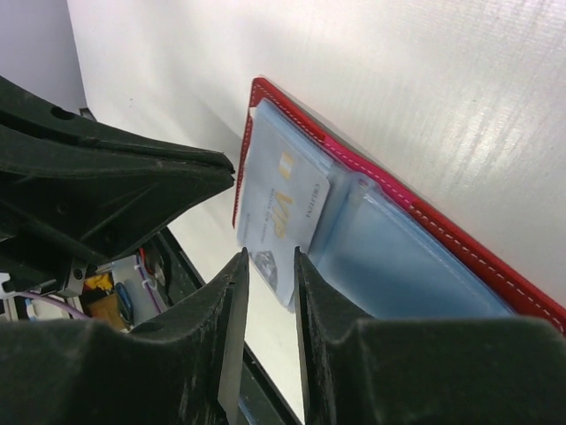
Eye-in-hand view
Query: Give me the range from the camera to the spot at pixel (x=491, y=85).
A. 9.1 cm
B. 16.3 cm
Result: A
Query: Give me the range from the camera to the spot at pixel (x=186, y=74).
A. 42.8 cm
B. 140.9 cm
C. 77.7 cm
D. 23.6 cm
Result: D
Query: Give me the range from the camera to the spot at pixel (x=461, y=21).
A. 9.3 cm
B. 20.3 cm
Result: A
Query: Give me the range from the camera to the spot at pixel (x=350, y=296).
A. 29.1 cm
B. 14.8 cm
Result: B
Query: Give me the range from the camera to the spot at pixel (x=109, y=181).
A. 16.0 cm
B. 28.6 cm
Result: A
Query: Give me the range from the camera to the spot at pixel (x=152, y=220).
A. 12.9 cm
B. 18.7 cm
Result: B
